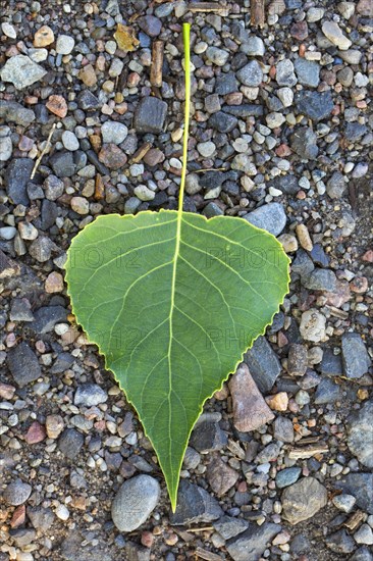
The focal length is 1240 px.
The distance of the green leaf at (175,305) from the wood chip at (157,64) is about 2.9 inches.
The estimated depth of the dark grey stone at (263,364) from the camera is 14.9 inches.
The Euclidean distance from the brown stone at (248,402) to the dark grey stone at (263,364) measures 0.5 inches.
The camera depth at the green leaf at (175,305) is 14.3 inches.
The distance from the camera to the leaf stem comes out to 14.6 inches.
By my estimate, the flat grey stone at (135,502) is 14.6 inches from the camera.
